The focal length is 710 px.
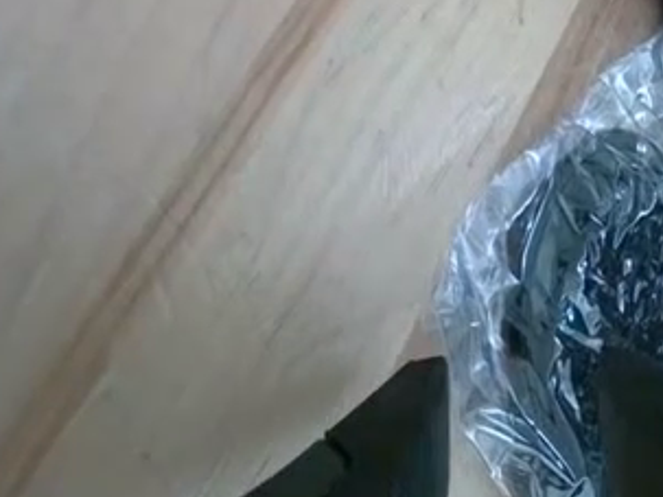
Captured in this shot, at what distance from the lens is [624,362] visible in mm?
92

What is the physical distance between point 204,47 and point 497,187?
60mm

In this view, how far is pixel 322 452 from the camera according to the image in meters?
0.07

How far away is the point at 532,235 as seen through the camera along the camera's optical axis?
0.437 feet

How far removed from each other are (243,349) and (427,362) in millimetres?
25

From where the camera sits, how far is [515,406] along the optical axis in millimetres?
135

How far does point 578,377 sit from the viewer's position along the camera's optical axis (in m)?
0.14

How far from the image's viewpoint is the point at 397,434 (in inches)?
2.97

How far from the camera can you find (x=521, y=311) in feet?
0.44

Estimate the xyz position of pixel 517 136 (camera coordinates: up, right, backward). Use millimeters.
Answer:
(21, 35, -128)

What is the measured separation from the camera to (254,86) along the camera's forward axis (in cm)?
9.4

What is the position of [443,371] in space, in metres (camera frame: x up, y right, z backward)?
(-0.016, 0.015, -0.094)

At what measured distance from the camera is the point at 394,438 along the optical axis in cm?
7.4

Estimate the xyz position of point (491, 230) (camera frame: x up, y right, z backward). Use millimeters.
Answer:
(3, 29, -127)
